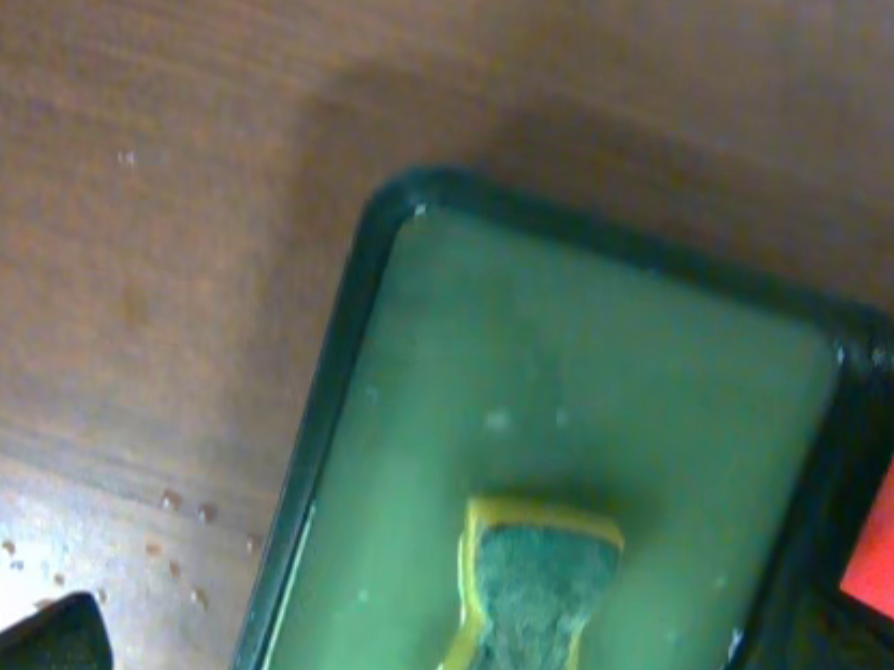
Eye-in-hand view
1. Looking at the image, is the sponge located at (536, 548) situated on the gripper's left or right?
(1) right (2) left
1
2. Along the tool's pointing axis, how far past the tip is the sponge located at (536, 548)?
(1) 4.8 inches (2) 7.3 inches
1
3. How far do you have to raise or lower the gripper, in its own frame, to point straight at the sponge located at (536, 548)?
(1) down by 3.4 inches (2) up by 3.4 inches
1
